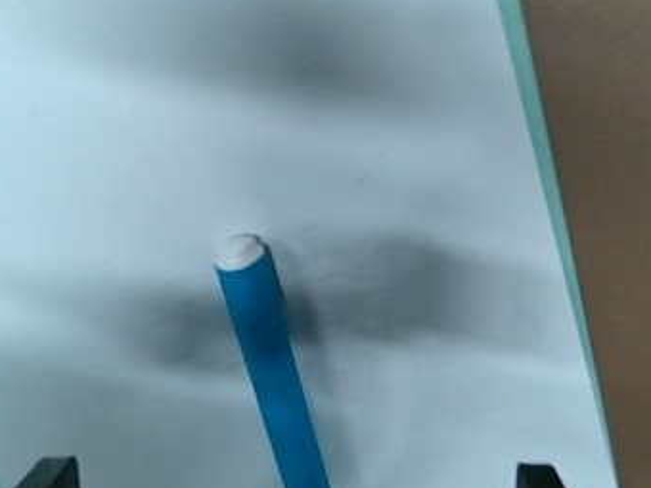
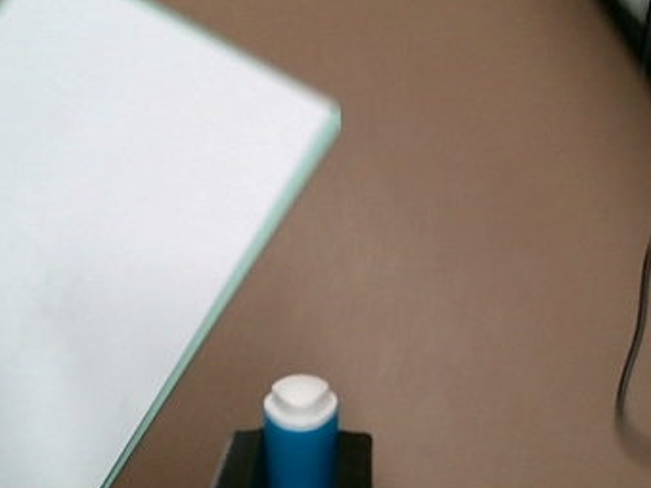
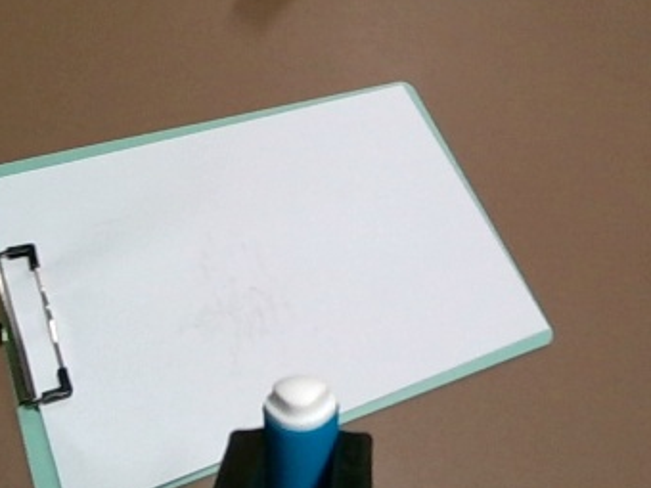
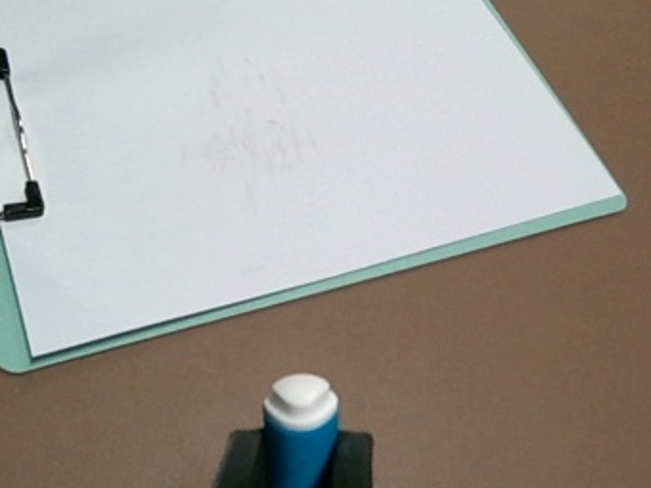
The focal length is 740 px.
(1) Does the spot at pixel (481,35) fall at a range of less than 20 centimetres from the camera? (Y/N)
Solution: N
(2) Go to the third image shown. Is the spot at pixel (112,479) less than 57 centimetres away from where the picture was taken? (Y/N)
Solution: Y
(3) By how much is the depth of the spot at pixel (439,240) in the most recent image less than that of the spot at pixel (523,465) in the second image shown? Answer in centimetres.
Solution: 5.3 centimetres
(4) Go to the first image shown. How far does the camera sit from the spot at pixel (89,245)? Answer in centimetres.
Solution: 23.3 centimetres
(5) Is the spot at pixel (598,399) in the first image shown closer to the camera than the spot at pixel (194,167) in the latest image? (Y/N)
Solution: Y
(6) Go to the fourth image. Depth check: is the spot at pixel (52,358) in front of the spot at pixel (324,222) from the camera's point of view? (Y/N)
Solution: Y
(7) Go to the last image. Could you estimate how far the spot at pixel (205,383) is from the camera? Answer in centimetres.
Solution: 28.8 centimetres
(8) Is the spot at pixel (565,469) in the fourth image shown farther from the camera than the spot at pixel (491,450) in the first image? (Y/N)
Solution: Y
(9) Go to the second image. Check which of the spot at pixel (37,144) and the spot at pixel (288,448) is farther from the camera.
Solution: the spot at pixel (37,144)
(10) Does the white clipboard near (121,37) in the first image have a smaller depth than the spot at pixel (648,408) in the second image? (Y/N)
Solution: Y
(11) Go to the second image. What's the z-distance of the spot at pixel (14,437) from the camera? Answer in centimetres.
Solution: 40.4 centimetres
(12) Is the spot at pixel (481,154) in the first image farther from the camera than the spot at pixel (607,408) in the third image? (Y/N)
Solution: N
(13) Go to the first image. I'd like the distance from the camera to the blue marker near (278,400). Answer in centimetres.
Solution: 23.7 centimetres
